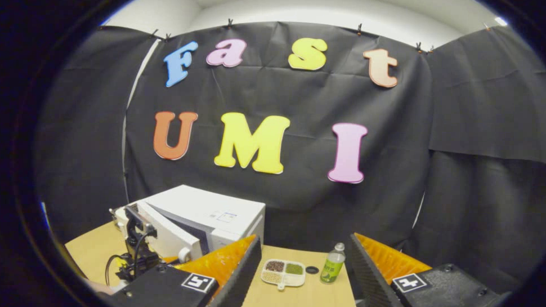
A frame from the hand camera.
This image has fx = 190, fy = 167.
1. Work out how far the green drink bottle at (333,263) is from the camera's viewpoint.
0.431 meters
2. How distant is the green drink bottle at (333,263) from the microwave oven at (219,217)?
0.403 meters
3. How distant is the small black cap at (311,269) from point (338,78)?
0.973 meters
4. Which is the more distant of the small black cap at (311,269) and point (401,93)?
point (401,93)
